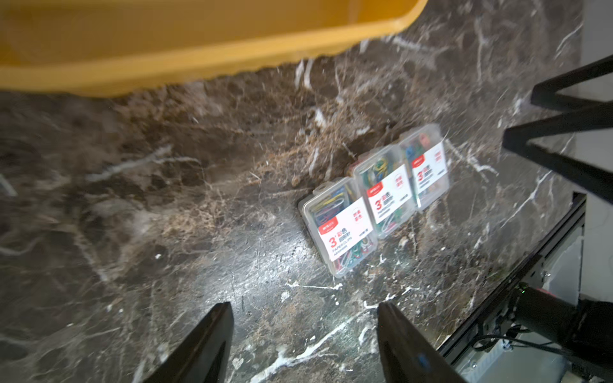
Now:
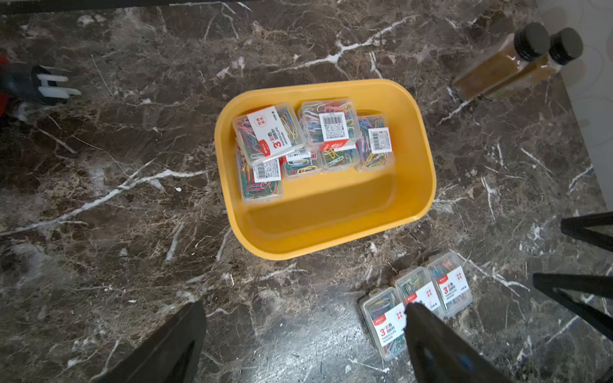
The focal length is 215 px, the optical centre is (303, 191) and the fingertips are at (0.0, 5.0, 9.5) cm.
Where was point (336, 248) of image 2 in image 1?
[254, 116]
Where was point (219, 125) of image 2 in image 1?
out of view
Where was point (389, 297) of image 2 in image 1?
[342, 192]
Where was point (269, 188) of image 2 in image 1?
out of view
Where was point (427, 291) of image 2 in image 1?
[397, 178]
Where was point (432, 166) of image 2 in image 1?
out of view
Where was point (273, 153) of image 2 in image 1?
out of view
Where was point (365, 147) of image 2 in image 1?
out of view
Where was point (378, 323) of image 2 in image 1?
[326, 230]
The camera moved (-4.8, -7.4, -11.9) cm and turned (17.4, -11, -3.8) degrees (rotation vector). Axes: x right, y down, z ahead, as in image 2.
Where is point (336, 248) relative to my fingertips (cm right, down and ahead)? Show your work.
In image 1: (254, 116)
Lens distortion: small, but non-square pixels can throw off triangulation
Estimated depth ≈ 29.1 cm
Right of the camera ≈ 4.5 cm
Down from the camera ≈ 7.3 cm
From the fingertips = (right, down, depth) - fingertips = (4.5, 7.3, 29.1) - (0.0, 5.0, 9.5) = (4.5, 2.3, 19.6) cm
Between the fingers? no
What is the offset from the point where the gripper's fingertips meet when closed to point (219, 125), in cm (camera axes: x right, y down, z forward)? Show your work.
In image 1: out of view, so can't triangulate
Estimated depth ≈ 20.7 cm
Right of the camera ≈ -8.1 cm
Down from the camera ≈ -5.9 cm
From the fingertips = (right, down, depth) - fingertips = (-8.1, -5.9, 20.7) - (0.0, 5.0, 9.5) = (-8.1, -10.9, 11.2) cm
Between the fingers? no
